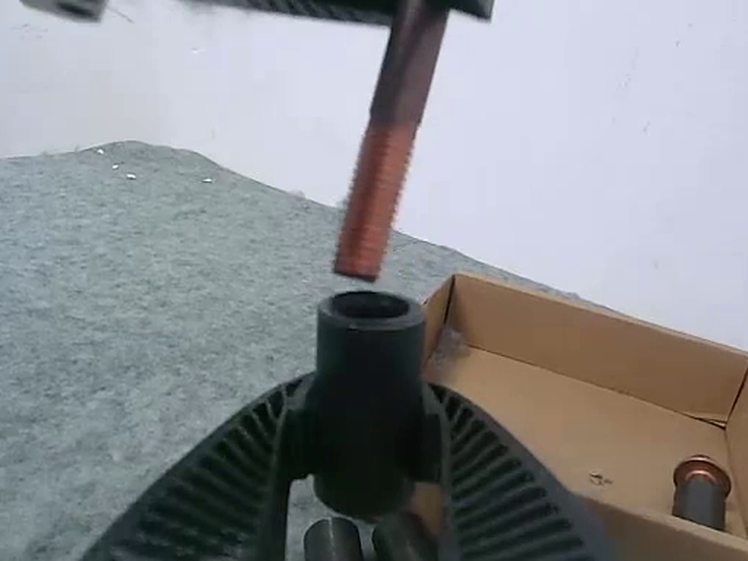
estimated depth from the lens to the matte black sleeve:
105 mm
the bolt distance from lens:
109 mm
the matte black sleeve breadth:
20 mm
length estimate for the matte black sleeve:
39 mm
